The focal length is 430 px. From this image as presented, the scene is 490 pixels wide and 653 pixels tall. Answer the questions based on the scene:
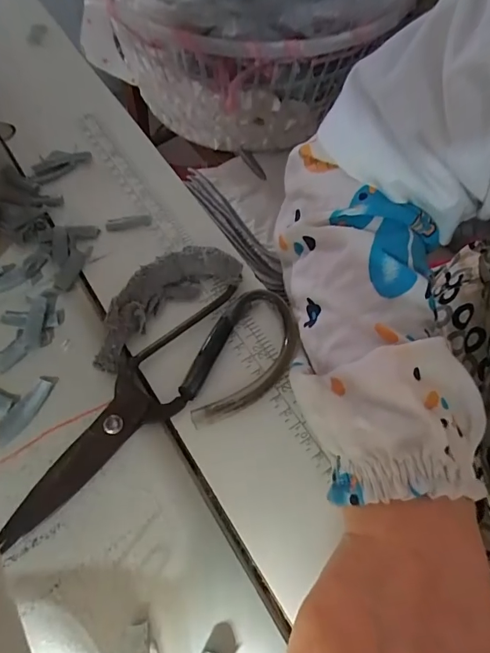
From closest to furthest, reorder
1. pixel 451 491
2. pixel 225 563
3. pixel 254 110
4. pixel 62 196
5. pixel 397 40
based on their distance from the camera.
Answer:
1. pixel 451 491
2. pixel 225 563
3. pixel 397 40
4. pixel 62 196
5. pixel 254 110

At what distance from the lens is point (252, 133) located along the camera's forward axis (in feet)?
2.281

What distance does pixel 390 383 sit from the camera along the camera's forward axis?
200 mm

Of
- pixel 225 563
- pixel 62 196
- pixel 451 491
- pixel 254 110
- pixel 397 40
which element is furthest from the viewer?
pixel 254 110

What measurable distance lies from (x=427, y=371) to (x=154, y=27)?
583 millimetres

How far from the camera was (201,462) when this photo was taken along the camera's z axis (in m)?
0.239

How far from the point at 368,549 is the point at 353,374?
0.078 metres

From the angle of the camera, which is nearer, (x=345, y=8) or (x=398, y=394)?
(x=398, y=394)

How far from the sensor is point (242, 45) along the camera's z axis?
52.6cm

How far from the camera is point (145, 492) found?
8.99 inches

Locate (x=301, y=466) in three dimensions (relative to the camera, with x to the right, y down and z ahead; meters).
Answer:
(0.032, 0.079, 0.241)

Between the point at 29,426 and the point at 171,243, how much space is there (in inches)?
5.83

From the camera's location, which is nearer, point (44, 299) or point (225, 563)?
point (225, 563)

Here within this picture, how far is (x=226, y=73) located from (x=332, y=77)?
0.493ft

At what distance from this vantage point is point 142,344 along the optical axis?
26.8cm

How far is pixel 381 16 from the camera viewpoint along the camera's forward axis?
57.1 cm

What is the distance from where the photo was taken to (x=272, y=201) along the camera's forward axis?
0.650 m

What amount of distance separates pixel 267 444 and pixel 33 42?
0.445 metres

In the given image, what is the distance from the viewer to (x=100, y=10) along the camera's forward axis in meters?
0.623

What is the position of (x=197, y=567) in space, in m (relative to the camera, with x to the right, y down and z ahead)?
(-0.024, 0.120, 0.214)

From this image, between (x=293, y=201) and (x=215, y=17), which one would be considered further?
(x=215, y=17)

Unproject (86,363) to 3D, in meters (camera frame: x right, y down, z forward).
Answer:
(-0.095, 0.022, 0.258)

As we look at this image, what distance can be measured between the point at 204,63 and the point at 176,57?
2.64 inches
